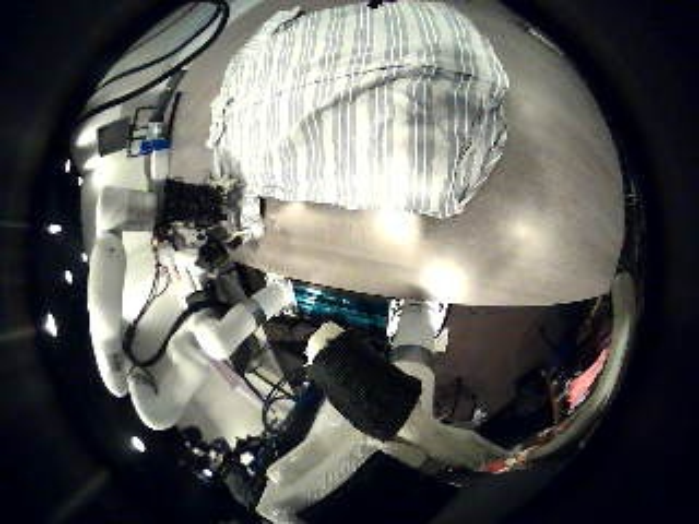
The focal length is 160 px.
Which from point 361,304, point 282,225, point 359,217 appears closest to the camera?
point 359,217

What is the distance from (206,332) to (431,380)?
0.51 m

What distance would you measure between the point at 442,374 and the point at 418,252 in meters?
1.80

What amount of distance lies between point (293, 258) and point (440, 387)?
6.928ft

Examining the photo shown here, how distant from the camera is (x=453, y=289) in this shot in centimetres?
25.0

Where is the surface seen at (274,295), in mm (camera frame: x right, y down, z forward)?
(-229, 126, 513)

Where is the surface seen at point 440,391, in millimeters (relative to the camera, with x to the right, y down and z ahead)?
(1110, 1545, 1371)

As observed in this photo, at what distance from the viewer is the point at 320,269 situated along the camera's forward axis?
0.36 m

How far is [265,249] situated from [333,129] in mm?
327

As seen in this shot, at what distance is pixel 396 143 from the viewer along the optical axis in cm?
19.4

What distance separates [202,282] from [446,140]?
1.99m

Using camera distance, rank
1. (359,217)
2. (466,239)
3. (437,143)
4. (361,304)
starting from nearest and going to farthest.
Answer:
1. (437,143)
2. (466,239)
3. (359,217)
4. (361,304)

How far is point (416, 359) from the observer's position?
0.810 ft

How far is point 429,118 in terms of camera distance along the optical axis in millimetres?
165

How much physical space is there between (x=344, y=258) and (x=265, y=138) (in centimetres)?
30.3

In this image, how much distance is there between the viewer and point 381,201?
0.23 m

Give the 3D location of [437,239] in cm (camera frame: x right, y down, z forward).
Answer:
(14.7, -2.9, 23.5)

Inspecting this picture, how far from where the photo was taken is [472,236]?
0.21 m

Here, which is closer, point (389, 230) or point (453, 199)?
point (453, 199)

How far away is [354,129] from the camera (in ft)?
0.69

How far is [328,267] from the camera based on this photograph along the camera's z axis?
1.128 feet

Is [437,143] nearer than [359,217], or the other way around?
[437,143]

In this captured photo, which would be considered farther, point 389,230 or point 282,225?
point 282,225
